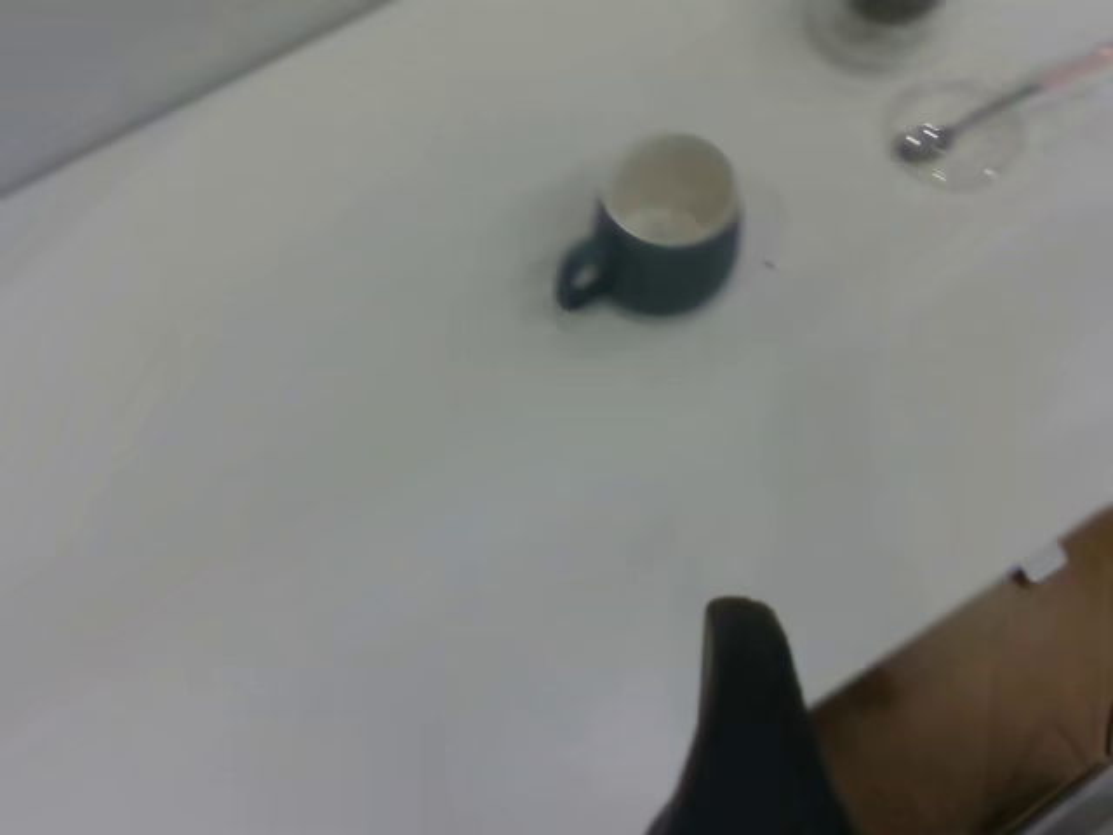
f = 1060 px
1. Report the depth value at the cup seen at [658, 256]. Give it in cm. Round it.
61 cm from the camera.
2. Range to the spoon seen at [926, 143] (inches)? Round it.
It's about 28 in away.
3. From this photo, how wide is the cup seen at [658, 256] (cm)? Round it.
9 cm wide.
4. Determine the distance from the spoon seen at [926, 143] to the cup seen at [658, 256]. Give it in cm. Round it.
Looks like 24 cm.
